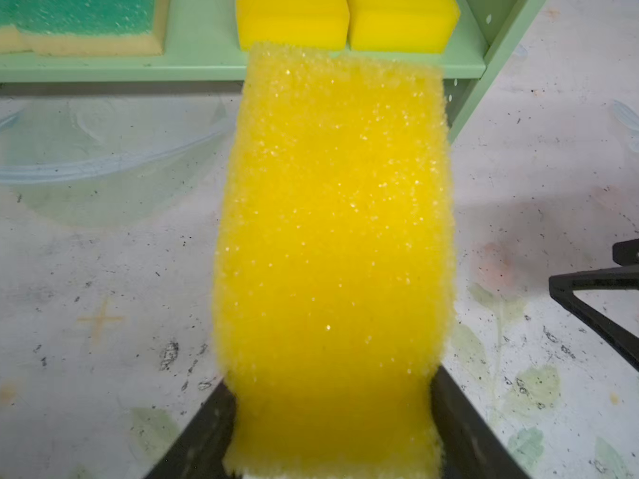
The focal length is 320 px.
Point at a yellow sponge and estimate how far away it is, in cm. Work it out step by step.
Position in the image: (335, 268)
Edges: (216, 258), (453, 270)
Apparent size = sqrt((453 - 216)^2 + (270 - 258)^2) = 237 px
Physical size ≈ 6.6 cm
Depth = focal length * physical size / apparent size = 320 * 6.6 / 237 = 8.9 cm
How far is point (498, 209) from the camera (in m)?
0.332
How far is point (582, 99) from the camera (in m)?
0.426
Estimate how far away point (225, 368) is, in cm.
7.9
